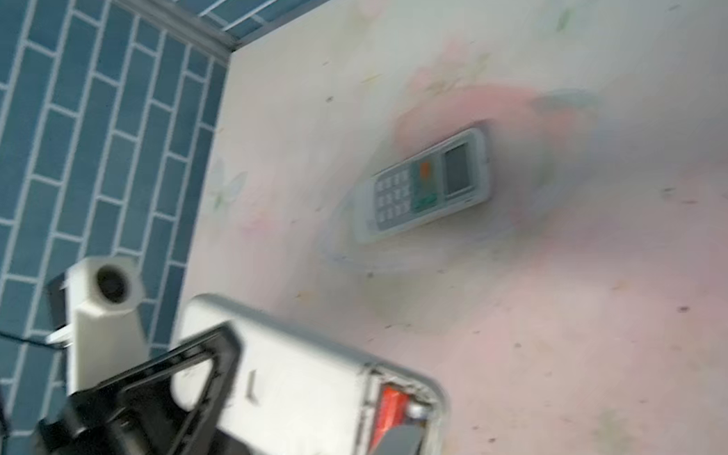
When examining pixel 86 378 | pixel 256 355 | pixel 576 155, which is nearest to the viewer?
pixel 256 355

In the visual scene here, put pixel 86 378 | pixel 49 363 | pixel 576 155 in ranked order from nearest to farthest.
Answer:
pixel 86 378 < pixel 576 155 < pixel 49 363

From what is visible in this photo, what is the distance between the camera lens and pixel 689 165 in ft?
0.92

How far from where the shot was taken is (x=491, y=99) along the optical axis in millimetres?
383

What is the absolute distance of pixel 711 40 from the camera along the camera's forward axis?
0.950 ft

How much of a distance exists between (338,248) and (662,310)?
27.3 centimetres

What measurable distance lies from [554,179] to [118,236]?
23.77 inches

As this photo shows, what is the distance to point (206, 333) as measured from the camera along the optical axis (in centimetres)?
19.4

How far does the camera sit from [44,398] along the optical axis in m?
0.60

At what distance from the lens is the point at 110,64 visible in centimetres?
67.7

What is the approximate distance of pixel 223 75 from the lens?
80.3 centimetres

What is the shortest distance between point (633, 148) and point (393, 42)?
259mm

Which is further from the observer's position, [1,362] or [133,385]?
[1,362]

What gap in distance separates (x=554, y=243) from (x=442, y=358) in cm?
11.2

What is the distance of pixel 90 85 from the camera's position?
0.66 metres

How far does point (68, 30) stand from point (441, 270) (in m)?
0.60

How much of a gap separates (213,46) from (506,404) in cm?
68.3

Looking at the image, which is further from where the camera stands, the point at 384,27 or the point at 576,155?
the point at 384,27

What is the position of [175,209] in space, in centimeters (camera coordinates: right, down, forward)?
(-30.1, -2.4, 74.0)

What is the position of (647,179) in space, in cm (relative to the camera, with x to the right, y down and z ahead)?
(16.8, -2.5, 29.2)

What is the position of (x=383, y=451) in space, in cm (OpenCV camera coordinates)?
(0.4, 4.4, 9.6)

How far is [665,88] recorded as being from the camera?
0.30 m
